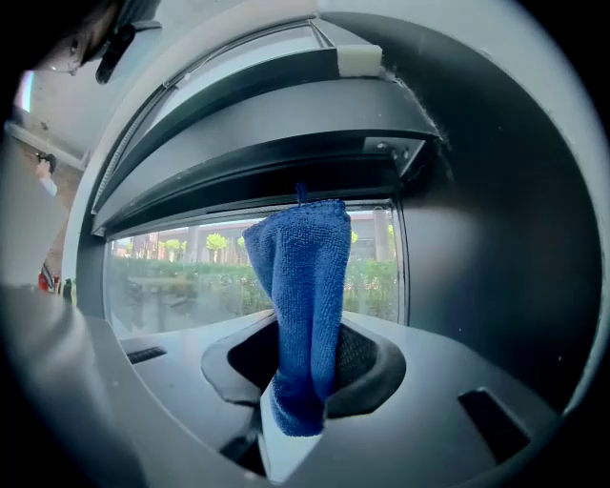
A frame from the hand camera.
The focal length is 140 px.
Let me know the depth of the blue cloth at [302, 286]. [inches] No need to be exact. Reply in plain English. The depth is 3 in.
Let me know the depth of the spot at [312, 274]. [inches] No need to be exact. Reply in plain English. The depth is 3 in.
Let me know the depth of the spot at [336, 325]. [inches] No need to be exact. Reply in plain English. The depth is 3 in.
Let me know the depth of the spot at [289, 331]. [inches] No need to be exact. Reply in plain English. The depth is 3 in.
Let me know the depth of the spot at [286, 348]. [inches] No need to be exact. Reply in plain English. The depth is 3 in.
Let me know the depth of the spot at [263, 252]. [inches] No need to be exact. Reply in plain English. The depth is 3 in.
